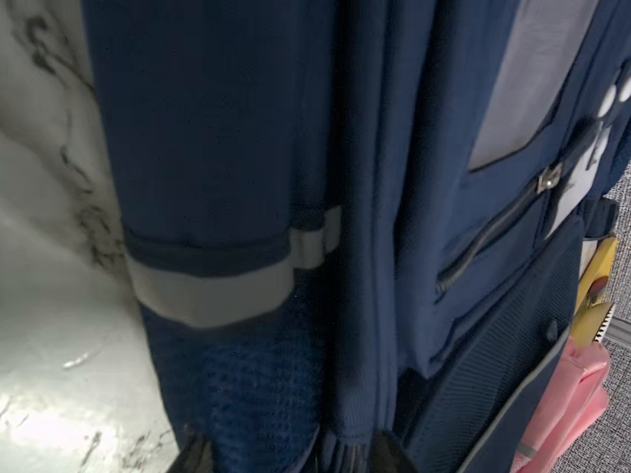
In this picture, the pink fabric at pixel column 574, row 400 is left of the gripper or right?
Right.
How far ahead of the fingertips, along the approach axis, is the pink fabric in cm?
19.1 cm.
